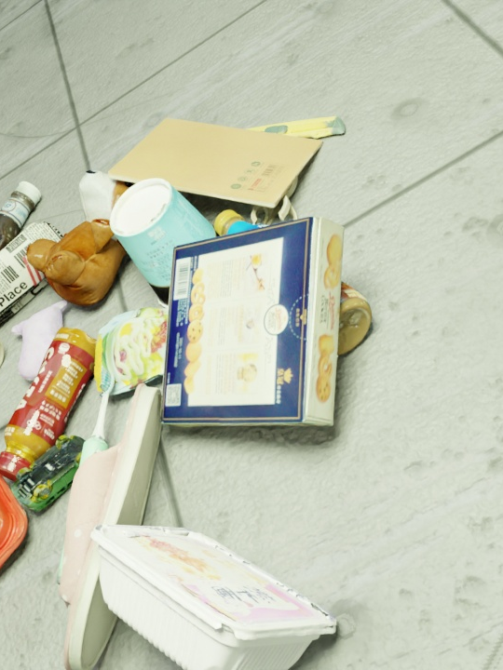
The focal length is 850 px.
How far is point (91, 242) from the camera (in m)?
0.960
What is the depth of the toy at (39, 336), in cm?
101.8
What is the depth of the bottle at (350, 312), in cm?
84.8
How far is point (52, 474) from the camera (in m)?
0.864
